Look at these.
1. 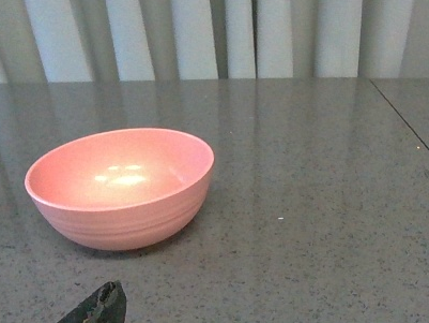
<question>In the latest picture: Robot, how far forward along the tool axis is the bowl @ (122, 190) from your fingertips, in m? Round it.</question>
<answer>Roughly 0.25 m ahead of the tips.</answer>
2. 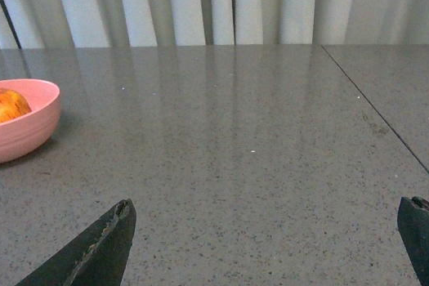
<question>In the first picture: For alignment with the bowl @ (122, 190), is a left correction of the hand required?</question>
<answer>yes</answer>
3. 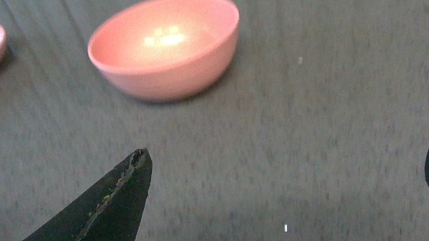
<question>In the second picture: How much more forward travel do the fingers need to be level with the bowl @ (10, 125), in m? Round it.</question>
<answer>That'd be 0.18 m.</answer>
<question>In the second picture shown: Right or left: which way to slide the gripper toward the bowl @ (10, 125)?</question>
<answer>Should be left.</answer>
